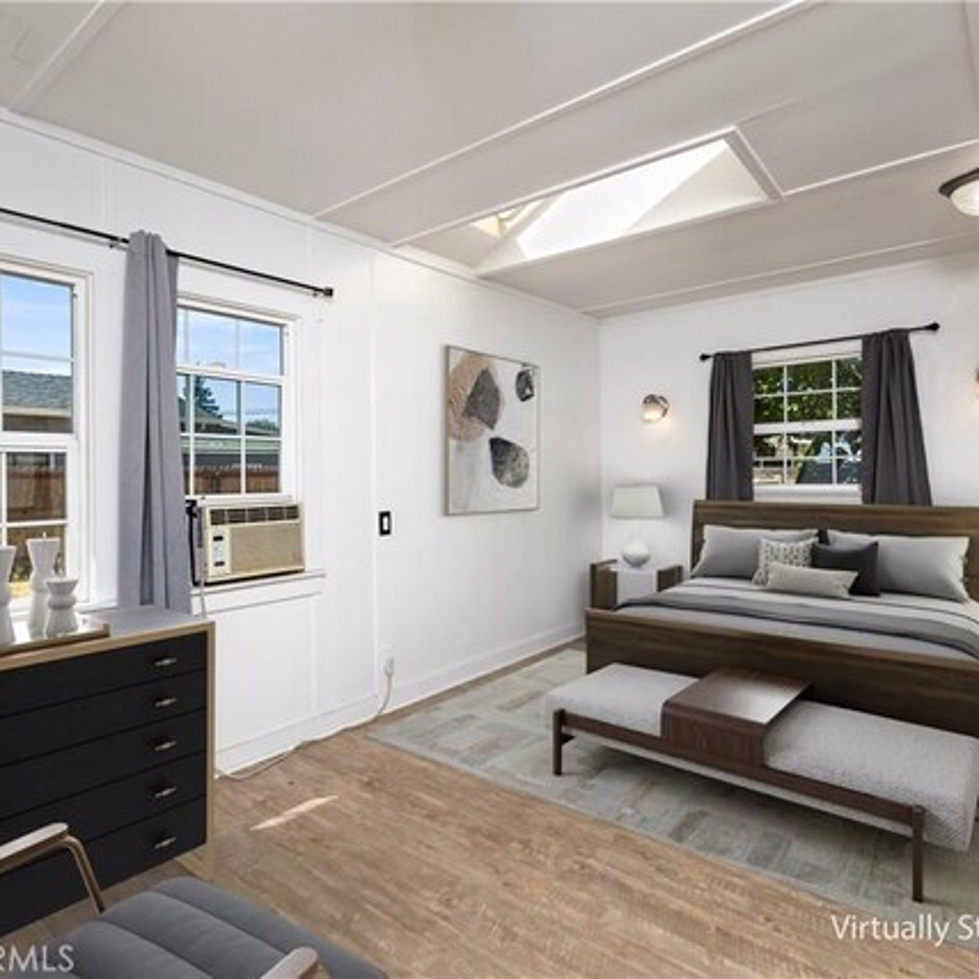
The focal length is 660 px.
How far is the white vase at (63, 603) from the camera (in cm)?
204.3
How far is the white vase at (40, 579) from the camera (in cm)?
207.4
